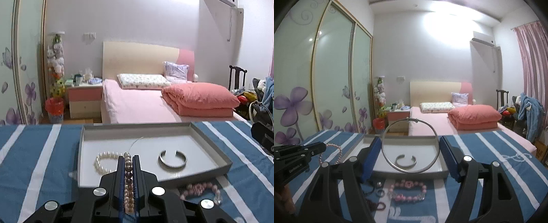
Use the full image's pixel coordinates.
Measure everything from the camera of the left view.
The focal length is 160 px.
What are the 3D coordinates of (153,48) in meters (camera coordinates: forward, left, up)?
(2.208, -0.246, 0.941)

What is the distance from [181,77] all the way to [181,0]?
132.0 cm

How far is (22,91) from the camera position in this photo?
51.32 inches

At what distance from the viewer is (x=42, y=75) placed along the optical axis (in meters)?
1.894

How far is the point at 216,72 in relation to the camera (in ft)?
8.914

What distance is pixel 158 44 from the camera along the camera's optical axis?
7.422ft

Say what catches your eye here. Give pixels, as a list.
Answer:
- white pearl bracelet (103, 162)

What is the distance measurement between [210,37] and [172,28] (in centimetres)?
79.9

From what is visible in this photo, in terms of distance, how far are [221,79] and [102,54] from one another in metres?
2.300

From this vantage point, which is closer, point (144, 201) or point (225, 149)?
point (144, 201)

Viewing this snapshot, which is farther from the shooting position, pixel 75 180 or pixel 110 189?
pixel 75 180

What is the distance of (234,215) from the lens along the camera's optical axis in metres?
0.200

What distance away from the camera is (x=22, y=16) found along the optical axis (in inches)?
41.07

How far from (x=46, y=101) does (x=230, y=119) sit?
2.167m

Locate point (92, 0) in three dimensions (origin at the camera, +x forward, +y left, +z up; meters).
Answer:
(1.762, 0.590, 1.591)

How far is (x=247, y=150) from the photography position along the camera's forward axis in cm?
40.2

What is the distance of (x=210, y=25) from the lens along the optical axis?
2.331 meters

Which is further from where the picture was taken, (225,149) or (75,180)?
(225,149)
